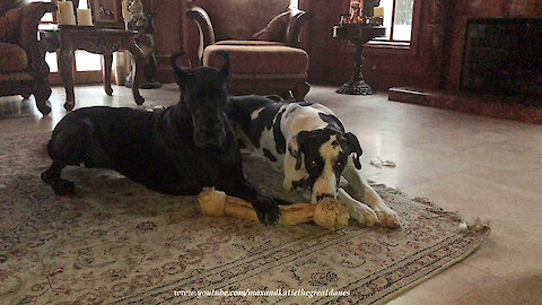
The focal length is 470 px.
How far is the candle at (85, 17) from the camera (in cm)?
405.5
